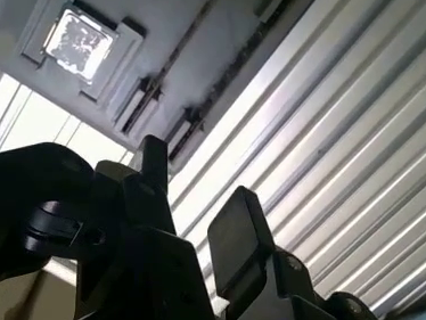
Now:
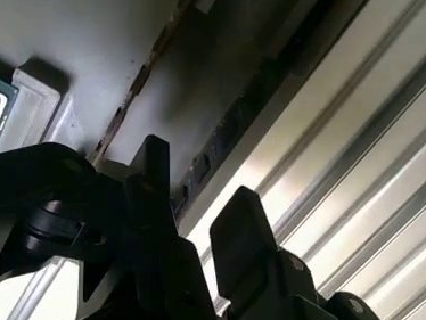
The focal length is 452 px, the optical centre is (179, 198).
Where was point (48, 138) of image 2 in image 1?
[131, 66]
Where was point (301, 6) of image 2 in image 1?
out of view
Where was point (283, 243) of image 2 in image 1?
[265, 145]
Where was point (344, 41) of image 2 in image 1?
[305, 18]
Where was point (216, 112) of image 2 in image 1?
[230, 55]
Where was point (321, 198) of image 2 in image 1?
[290, 116]
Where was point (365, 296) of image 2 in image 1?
[316, 186]
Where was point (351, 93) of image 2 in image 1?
[308, 49]
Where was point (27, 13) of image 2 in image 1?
out of view
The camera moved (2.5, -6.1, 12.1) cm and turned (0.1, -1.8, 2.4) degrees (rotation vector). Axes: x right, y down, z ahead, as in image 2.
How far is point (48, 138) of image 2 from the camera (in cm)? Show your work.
Match in image 1: (131, 66)
Lens distortion: small
Corrected for the turn = (131, 66) rotated by (-0.1, 1.8, -2.4) degrees = (140, 69)
Shift in x = 140 − 48 = 92 px
Pixels from centre = 140 − 179 = -39 px
Depth = (focal length × move right − pixels from centre × move ahead) ÷ shift = (452 × 2.5 − (-39) × 12.1) ÷ 92 = (1130 − (-471.9)) ÷ 92 = 1601.9 ÷ 92 = 17.4 cm
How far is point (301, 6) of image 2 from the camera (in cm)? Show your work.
Match in image 1: out of view, so can't triangulate
Depth by eye ≈ 13.5 cm
